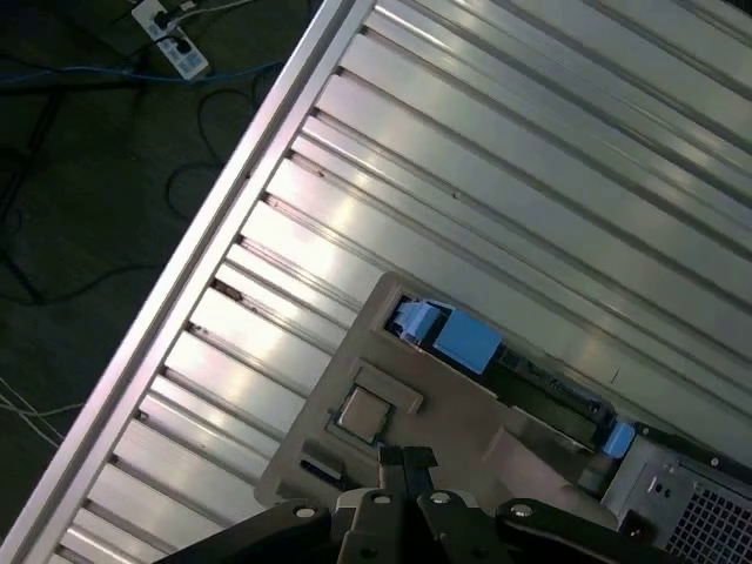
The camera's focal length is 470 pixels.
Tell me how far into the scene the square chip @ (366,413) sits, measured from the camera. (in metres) About 0.354 m
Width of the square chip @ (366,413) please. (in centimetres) About 3.4 cm
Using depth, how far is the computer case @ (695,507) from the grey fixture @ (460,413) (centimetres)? About 16.3 cm
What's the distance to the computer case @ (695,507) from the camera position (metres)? About 0.302 m
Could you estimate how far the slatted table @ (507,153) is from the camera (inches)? About 14.9 in
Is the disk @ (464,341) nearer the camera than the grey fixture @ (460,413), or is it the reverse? The disk
